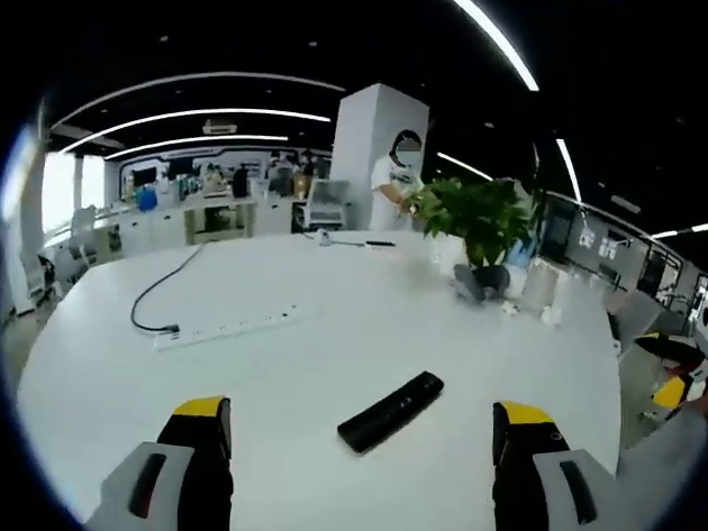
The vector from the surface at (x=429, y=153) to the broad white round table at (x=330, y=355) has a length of three hundred eighty-six centimetres.
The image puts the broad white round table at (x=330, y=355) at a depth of thirty-three centimetres.
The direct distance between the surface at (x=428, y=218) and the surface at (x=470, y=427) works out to fifty-two centimetres.
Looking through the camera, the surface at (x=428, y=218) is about sixty-one centimetres away.
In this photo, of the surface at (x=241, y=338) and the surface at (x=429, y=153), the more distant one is the surface at (x=429, y=153).
